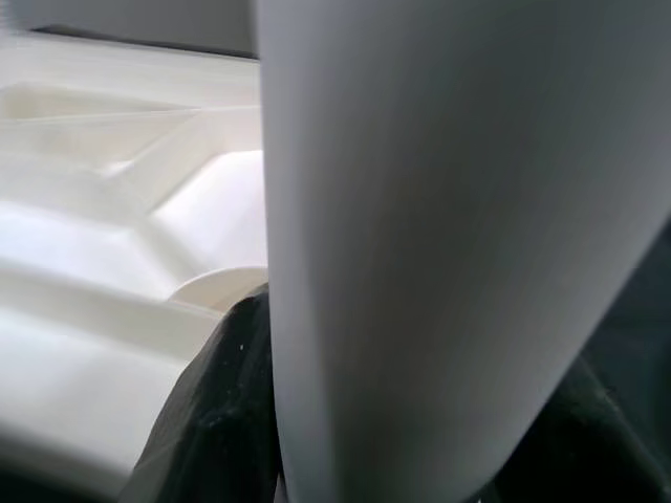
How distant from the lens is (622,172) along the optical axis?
5.0 cm

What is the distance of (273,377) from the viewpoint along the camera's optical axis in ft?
0.20

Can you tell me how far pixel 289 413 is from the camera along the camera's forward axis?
0.06 m

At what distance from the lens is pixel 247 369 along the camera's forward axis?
0.197 feet

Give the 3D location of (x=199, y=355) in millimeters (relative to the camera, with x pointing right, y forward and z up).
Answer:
(-21, 67, -17)

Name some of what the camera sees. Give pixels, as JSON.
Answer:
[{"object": "white tube", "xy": [440, 240]}]

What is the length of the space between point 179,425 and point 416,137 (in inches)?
1.84

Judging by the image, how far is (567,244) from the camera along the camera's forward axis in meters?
0.05

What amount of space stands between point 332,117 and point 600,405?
0.171ft

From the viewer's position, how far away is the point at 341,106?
0.170ft

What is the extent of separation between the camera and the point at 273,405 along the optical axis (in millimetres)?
61

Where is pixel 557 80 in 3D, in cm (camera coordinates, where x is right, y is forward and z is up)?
(2.3, 4.4, 1.7)

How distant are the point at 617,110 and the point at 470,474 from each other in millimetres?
49

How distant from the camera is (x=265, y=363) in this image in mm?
62
